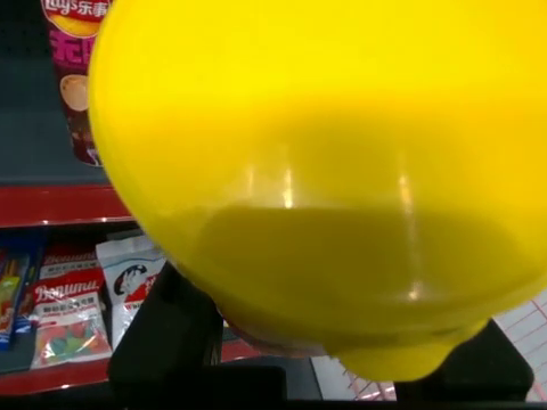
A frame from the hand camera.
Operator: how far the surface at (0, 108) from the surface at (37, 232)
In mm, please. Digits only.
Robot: 400
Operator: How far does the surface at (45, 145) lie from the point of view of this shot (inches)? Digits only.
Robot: 16.2
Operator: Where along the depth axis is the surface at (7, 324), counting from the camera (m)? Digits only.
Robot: 0.635
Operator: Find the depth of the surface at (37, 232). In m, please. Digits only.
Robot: 0.771
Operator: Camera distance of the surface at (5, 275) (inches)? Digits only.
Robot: 27.1
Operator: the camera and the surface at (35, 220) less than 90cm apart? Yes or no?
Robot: yes
